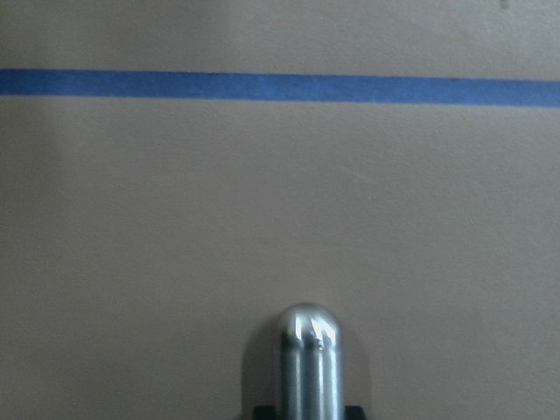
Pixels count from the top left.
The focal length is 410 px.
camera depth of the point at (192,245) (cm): 15
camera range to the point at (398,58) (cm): 15
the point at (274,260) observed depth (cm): 15
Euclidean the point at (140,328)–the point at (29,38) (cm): 12
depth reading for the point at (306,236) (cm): 15
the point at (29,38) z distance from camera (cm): 15
